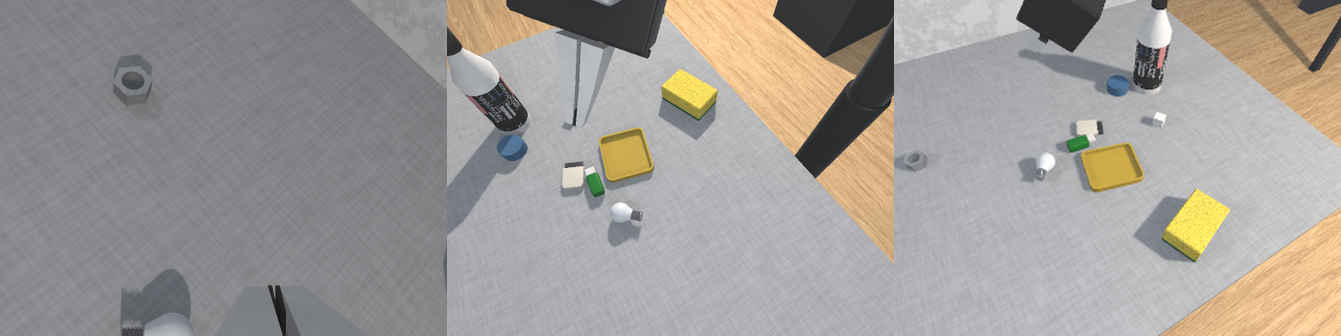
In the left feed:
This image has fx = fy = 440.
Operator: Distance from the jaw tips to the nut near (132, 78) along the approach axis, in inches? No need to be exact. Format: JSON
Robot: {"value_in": 13}
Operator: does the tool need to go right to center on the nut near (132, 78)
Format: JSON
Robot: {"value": false}
